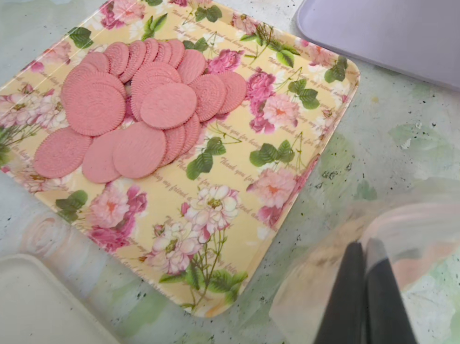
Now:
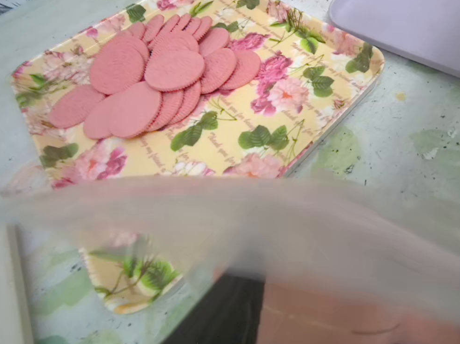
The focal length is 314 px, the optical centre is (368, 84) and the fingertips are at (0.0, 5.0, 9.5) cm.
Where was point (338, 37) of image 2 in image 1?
[313, 51]
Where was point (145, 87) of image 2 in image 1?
[144, 127]
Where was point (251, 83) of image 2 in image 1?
[243, 104]
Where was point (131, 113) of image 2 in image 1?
[137, 153]
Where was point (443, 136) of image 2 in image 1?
[413, 128]
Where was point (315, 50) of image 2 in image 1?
[292, 63]
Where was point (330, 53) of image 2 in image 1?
[307, 65]
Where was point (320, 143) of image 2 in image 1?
[323, 151]
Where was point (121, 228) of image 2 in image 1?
[172, 255]
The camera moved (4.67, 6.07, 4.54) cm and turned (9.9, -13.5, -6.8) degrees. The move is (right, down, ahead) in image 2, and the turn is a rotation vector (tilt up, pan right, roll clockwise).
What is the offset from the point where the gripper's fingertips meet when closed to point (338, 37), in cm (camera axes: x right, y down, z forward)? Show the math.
In image 1: (313, 51)
Lens distortion: small
Without the rotation = (313, 51) rotated by (-9.9, 13.5, 6.8) degrees = (389, 104)
Shift in y = 104 - 37 = 67 px
Pixels from centre = 104 - 84 = 20 px
Depth = (focal length · move down - pixels from centre · move ahead) / shift = (314 · 6.07 - 20 · 4.54) / 67 = (1905.98 - 90.8) / 67 = 1815.18 / 67 = 27.1 cm
Right of the camera ≈ -2.5 cm
Down from the camera ≈ -3.8 cm
From the fingertips = (right, down, depth) - fingertips = (-2.5, -3.8, 27.1) - (0.0, 5.0, 9.5) = (-2.5, -8.8, 17.6) cm
Between the fingers? no
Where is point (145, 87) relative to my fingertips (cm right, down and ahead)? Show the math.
In image 1: (144, 127)
Lens distortion: small
Without the rotation = (144, 127) rotated by (-9.9, 13.5, 6.8) degrees = (230, 154)
Shift in x = 230 - 145 = 85 px
Pixels from centre = 230 - 368 = -138 px
Depth = (focal length · move right - pixels from centre · move ahead) / shift = (314 · 4.67 - (-138) · 4.54) / 85 = (1466.38 - (-626.52)) / 85 = 2092.9 / 85 = 24.6 cm
Right of the camera = (x - centre x) · depth / focal length = (145 - 368) · 24.6 / 314 = -17.5 cm
Down from the camera = (y - centre y) · depth / focal length = (87 - 84) · 24.6 / 314 = 0.2 cm
From the fingertips = (right, down, depth) - fingertips = (-17.5, 0.2, 24.6) - (0.0, 5.0, 9.5) = (-17.5, -4.8, 15.1) cm
Between the fingers? no
